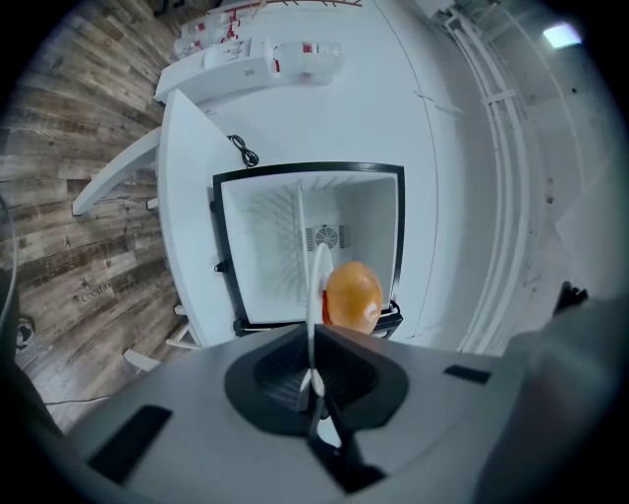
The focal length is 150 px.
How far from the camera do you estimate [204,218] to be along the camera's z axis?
0.295 m

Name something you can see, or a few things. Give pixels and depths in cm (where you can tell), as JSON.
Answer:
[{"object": "roll", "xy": [353, 294], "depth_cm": 14.4}, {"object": "plate", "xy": [317, 280]}, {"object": "fridge", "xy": [264, 246], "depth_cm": 54.2}]

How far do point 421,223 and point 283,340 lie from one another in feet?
4.412

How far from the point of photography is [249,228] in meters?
0.441

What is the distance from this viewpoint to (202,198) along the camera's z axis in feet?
0.941

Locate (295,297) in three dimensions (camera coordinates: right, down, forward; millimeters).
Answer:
(-67, 160, 496)

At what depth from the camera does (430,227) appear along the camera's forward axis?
42.39 inches

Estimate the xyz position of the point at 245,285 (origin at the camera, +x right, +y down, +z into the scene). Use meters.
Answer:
(-0.192, 0.096, 0.383)

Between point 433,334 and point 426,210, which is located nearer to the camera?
point 426,210

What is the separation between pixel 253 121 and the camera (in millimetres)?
692

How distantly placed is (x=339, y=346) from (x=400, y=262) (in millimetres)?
376

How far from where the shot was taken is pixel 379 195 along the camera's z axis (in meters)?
0.395

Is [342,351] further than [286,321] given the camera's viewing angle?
No

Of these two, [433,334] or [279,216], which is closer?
[279,216]

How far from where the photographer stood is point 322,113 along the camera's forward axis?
717mm

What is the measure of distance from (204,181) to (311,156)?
68.1 cm

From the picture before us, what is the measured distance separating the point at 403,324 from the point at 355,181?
5.275 feet

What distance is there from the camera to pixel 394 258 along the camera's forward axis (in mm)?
373
